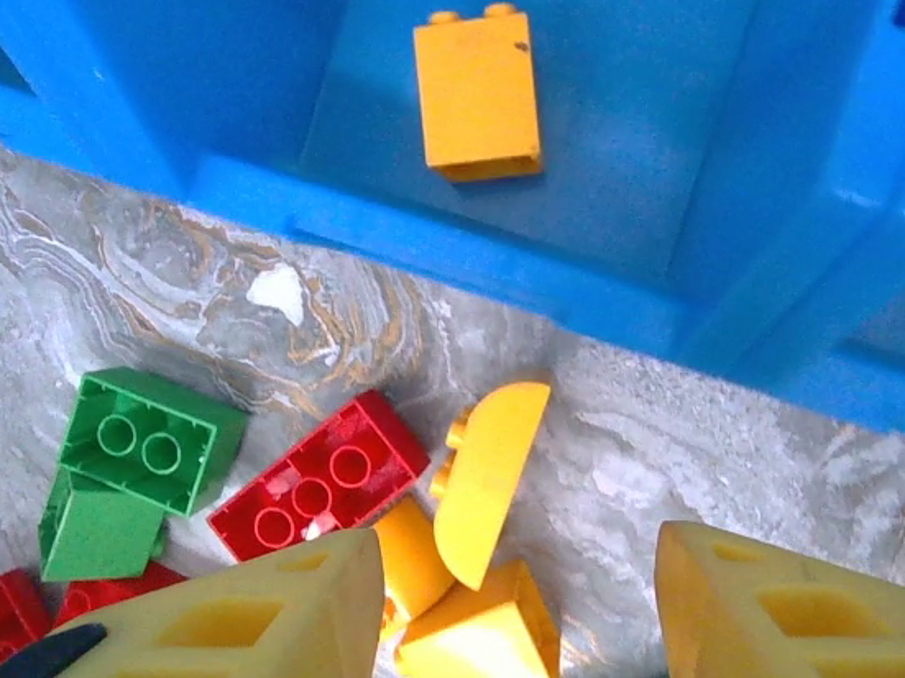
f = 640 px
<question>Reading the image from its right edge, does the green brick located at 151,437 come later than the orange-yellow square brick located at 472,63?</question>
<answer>Yes</answer>
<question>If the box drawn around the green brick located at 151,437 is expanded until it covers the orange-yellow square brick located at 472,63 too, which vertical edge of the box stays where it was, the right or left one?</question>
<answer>Left</answer>
